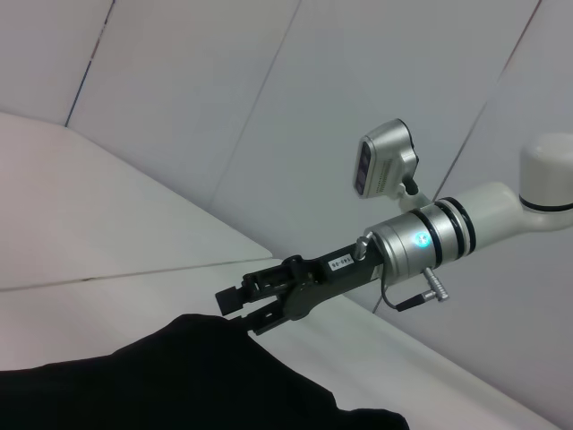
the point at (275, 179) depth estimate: 95.0cm.
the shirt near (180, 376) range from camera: 45.2cm.
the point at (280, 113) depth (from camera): 94.0cm.
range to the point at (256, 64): 95.2cm.
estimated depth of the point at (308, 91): 91.8cm.
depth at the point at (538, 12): 77.7cm.
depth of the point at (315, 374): 58.6cm.
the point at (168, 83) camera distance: 101.8cm.
